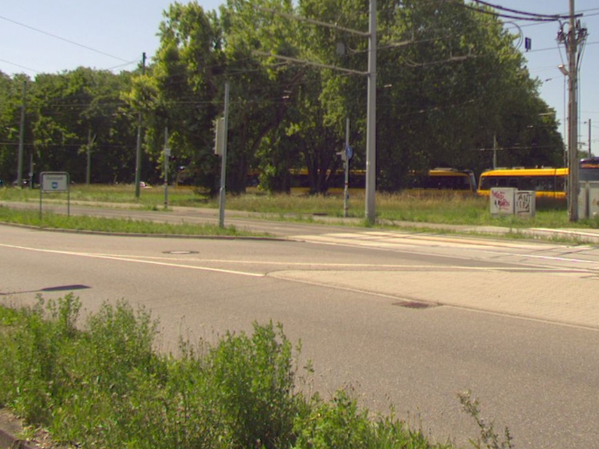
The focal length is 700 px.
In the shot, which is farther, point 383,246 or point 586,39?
point 586,39

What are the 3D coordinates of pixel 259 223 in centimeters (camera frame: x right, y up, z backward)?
(-171, 7, -3102)

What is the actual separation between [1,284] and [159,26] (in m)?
38.7

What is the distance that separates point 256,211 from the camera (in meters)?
37.7

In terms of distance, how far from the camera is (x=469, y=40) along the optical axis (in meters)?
50.8

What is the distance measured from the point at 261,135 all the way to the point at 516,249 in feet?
104

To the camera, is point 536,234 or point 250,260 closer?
point 250,260

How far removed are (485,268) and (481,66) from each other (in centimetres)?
3617

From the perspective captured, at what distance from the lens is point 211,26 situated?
44.1 metres

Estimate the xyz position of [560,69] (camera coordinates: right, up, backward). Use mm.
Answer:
(10100, 5791, -25922)

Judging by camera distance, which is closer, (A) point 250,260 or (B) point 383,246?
(A) point 250,260

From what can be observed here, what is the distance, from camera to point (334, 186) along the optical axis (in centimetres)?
6987

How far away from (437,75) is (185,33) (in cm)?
1666

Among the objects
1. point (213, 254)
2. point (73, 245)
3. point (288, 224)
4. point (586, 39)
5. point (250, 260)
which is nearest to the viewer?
point (250, 260)

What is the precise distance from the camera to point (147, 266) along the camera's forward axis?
13523mm

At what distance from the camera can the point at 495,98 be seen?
47.3 m

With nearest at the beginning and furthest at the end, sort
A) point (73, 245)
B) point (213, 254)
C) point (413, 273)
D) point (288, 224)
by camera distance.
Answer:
1. point (413, 273)
2. point (213, 254)
3. point (73, 245)
4. point (288, 224)

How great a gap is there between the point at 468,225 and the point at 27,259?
695 inches

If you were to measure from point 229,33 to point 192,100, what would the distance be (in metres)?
5.20

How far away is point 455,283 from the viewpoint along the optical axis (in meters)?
11.5

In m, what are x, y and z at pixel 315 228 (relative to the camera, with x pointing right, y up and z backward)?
(0.66, -0.13, -27.75)

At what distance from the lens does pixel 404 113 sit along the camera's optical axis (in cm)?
4885

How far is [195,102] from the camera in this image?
48.9 m
